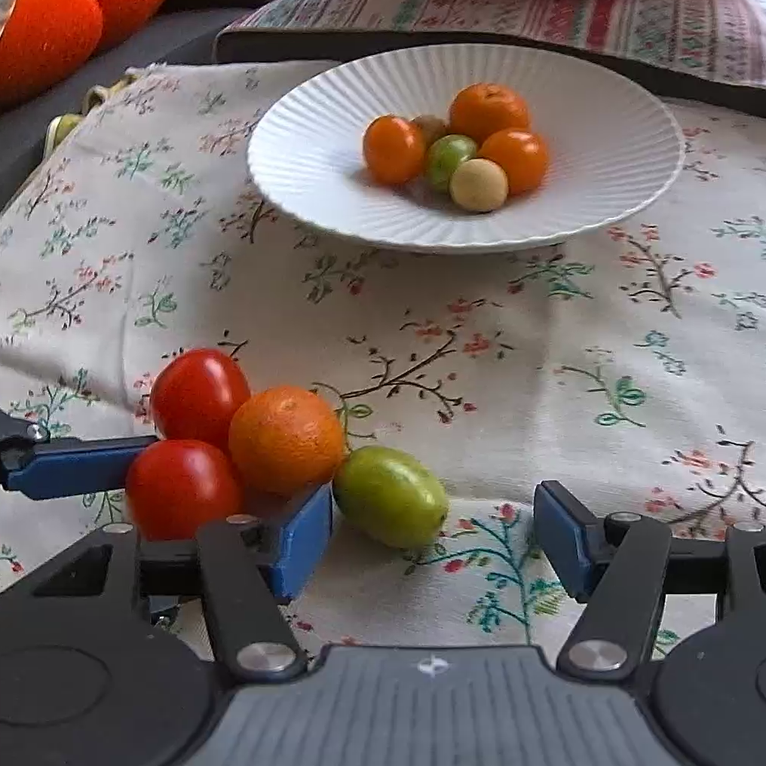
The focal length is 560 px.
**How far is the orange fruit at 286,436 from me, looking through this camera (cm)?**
It's about 16.3 centimeters away.

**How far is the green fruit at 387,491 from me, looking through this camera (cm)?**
It's about 15.3 centimeters away.

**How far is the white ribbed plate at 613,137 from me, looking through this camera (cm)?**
It's about 26.0 centimeters away.

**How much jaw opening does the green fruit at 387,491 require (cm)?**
Close to 3.4 centimeters.

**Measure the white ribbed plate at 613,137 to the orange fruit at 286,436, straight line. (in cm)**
approx 21.6 centimeters

